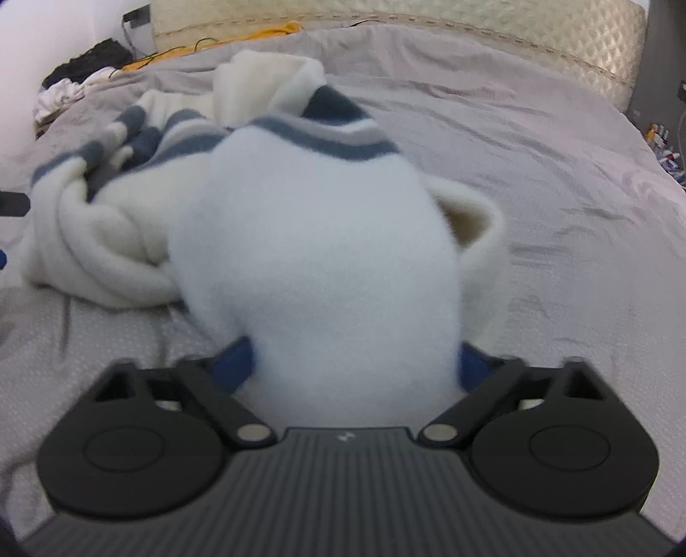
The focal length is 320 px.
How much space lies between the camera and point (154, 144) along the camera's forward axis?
0.278 m

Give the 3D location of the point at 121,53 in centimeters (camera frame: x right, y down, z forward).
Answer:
(-98.3, -91.3, 84.7)

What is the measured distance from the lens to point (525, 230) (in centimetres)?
27.5

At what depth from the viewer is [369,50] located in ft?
1.831

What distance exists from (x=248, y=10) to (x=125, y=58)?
2.098ft

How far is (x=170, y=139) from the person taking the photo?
0.717 feet

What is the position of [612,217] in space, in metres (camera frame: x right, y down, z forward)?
(0.347, -0.065, 0.306)

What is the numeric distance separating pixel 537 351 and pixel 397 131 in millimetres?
330

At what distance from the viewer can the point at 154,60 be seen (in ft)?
2.381

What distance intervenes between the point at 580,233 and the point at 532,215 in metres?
0.065

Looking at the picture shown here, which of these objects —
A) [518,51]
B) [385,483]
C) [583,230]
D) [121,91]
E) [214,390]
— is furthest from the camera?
[518,51]

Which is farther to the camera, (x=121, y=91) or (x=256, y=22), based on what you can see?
(x=256, y=22)

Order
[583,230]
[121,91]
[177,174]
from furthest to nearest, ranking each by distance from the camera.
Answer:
[121,91], [583,230], [177,174]

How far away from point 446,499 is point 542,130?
2.022ft

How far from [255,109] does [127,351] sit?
0.311 meters

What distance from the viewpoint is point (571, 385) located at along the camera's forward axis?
0.229 ft

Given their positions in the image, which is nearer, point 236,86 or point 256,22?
point 236,86

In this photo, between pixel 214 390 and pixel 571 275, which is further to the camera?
pixel 571 275

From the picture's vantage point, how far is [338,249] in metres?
0.114

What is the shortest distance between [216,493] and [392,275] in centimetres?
9.1

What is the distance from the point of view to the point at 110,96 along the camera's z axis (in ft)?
1.734

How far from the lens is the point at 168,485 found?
0.038 meters

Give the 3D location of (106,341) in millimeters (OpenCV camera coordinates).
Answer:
(-158, 49, 155)
